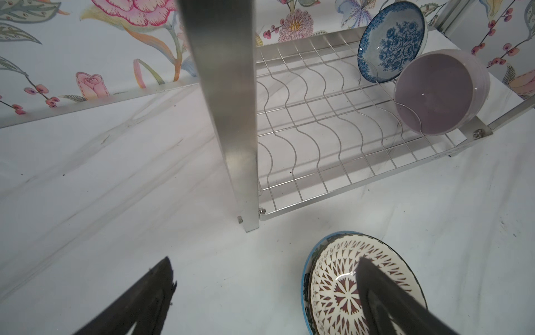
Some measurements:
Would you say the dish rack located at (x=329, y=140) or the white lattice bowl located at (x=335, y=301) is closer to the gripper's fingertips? the white lattice bowl
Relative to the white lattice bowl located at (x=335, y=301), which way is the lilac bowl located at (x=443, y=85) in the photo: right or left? right
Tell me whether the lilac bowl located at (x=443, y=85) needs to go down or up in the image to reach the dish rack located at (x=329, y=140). down
